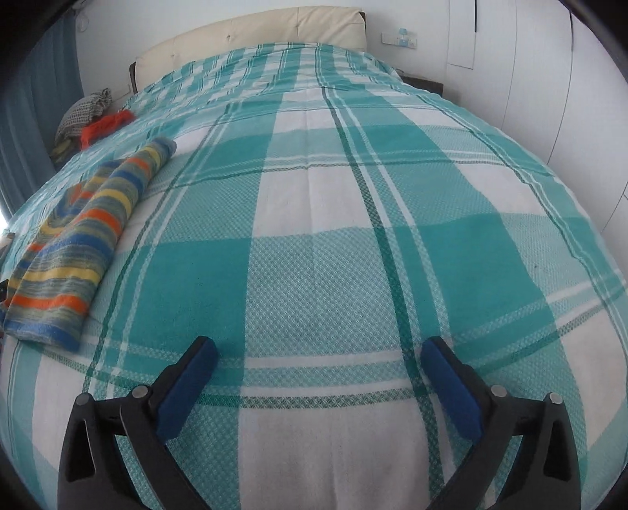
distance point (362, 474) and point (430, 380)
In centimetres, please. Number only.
4.6

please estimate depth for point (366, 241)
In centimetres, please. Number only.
13.3

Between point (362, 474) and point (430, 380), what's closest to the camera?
point (362, 474)

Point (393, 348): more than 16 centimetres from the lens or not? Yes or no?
No

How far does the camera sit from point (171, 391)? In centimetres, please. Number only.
6.0

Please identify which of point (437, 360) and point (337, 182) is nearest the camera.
point (437, 360)

